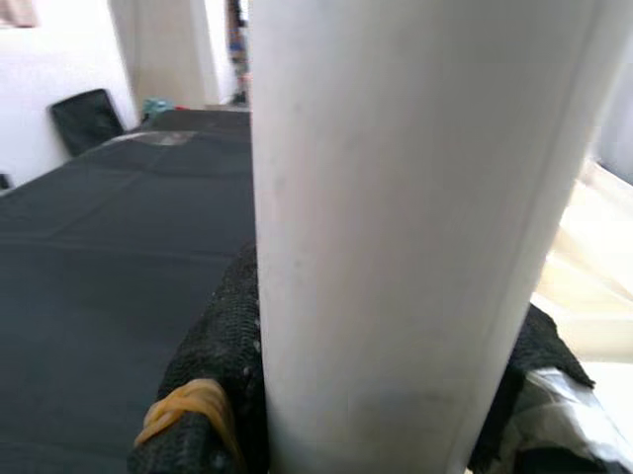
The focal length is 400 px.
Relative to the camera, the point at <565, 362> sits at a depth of 0.06 m.
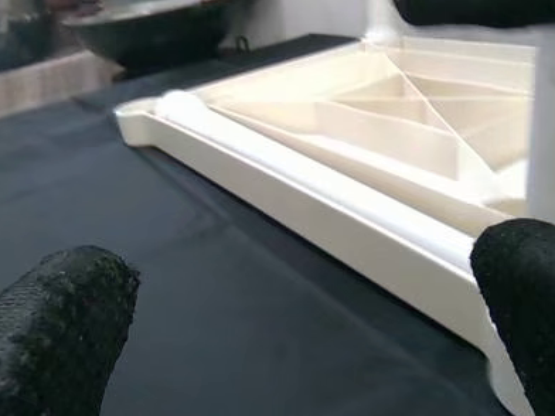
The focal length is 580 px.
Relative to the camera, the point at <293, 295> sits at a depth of 0.30 m.
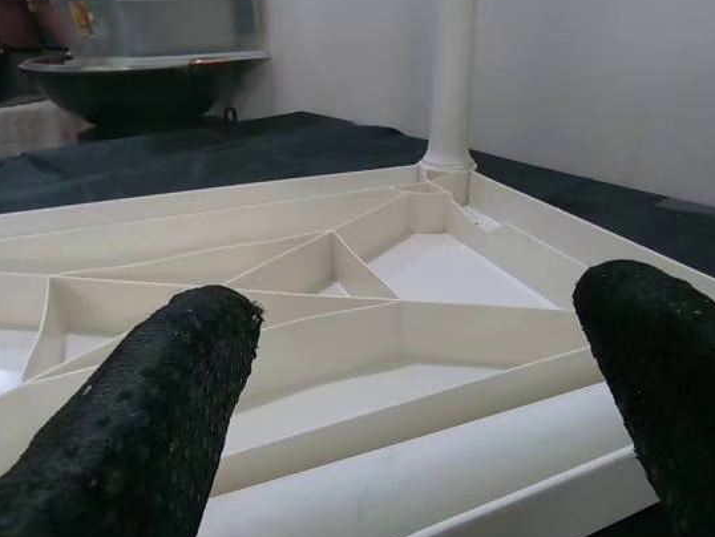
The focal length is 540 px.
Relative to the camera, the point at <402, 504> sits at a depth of 0.15 m.
